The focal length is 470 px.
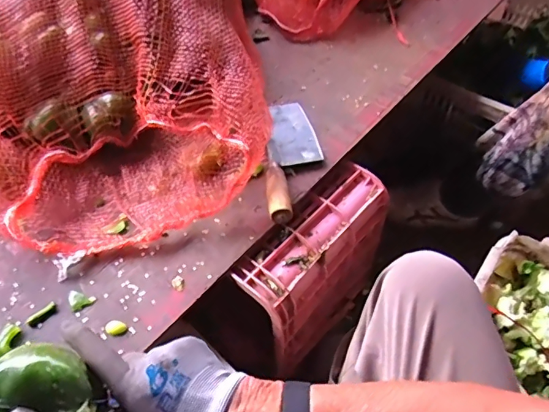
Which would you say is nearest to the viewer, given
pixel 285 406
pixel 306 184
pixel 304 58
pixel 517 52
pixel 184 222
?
pixel 285 406

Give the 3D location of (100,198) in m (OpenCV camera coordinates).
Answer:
(-0.251, -0.011, 0.676)

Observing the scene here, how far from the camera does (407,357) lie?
1.484ft

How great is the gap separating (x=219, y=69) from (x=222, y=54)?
0.03m

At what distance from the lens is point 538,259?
2.402ft

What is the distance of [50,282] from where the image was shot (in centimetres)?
59.7

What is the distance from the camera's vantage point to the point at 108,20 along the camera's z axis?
69.1cm

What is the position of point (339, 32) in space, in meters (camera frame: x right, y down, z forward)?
(0.129, -0.342, 0.923)

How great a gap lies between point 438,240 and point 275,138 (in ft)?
1.67

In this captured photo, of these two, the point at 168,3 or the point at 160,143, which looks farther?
the point at 160,143

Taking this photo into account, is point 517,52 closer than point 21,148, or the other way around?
point 21,148

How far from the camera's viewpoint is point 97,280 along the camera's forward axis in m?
0.60

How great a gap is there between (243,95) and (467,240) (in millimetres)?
649

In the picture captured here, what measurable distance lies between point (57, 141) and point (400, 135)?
702 mm

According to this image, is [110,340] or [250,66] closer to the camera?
[110,340]

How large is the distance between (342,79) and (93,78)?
16.49 inches

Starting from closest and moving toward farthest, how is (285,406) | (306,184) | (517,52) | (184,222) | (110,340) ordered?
(285,406)
(110,340)
(184,222)
(306,184)
(517,52)

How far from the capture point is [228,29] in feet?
2.33

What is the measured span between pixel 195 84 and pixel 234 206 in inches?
6.98

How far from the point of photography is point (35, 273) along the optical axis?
23.97 inches

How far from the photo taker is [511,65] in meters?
1.23

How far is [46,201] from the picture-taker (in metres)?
0.65

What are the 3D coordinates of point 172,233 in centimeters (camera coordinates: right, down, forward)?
(-13.9, 3.8, 63.7)
